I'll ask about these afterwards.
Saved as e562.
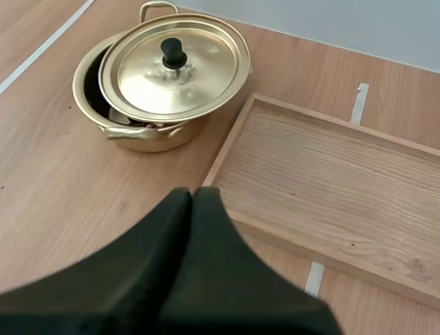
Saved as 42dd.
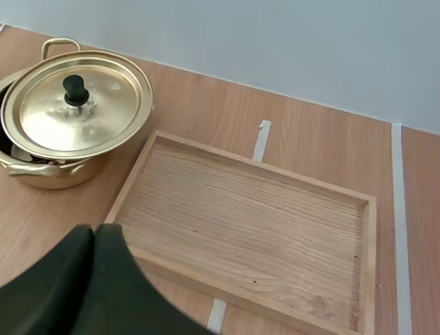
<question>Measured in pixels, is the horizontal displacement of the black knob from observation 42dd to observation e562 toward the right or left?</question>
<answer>right</answer>
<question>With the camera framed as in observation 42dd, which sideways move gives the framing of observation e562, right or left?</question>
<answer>left</answer>
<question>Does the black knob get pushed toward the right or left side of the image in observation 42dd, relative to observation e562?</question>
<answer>left</answer>
